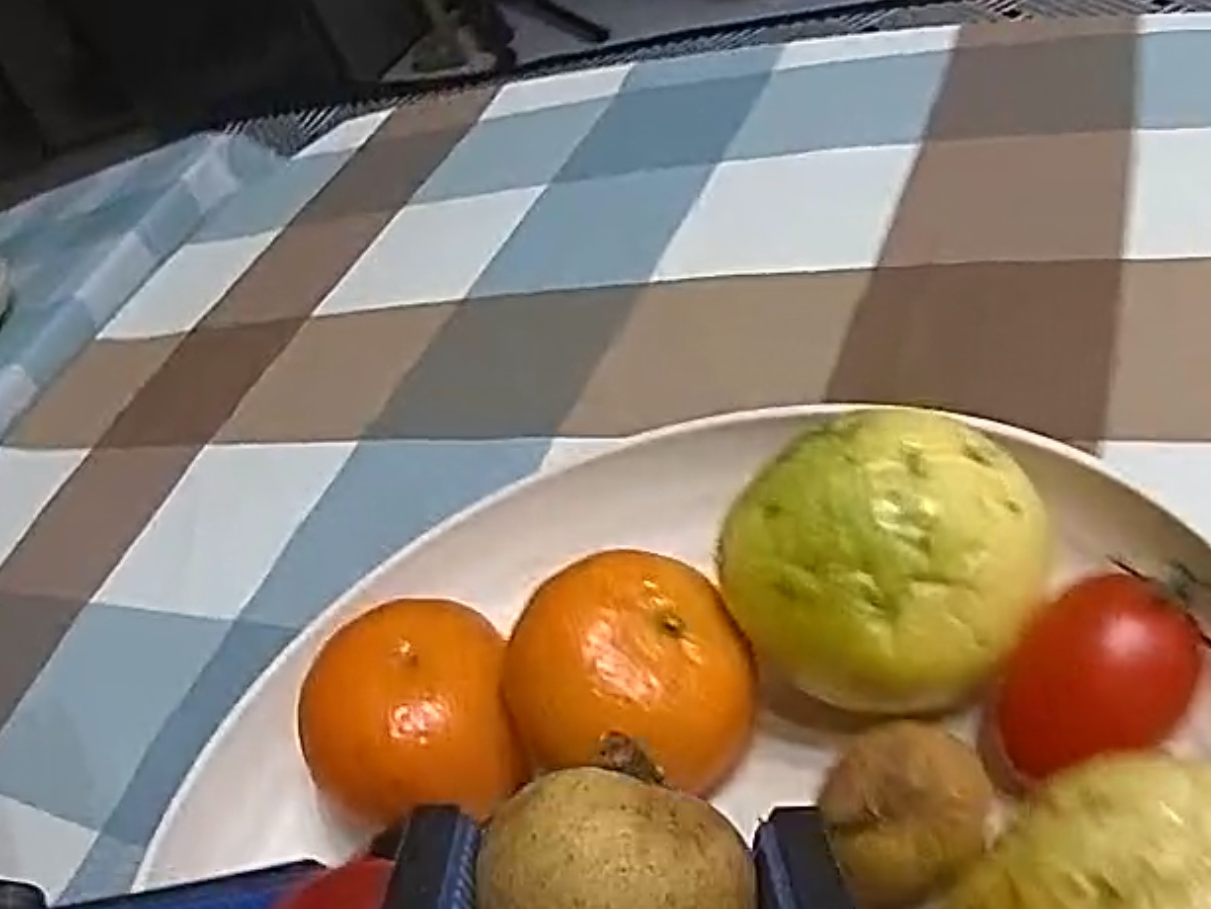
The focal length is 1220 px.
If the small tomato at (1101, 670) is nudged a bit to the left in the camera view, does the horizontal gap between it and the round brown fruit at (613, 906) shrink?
yes
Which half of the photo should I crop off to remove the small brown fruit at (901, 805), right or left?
right
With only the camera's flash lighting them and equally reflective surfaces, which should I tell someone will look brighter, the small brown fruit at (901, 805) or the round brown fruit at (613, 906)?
the round brown fruit
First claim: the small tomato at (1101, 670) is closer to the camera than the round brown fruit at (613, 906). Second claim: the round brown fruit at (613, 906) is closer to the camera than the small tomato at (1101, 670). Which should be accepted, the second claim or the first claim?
the second claim
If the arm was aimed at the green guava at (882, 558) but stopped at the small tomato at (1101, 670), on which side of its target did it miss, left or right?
right
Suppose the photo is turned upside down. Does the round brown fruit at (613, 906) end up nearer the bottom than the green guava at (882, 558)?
no
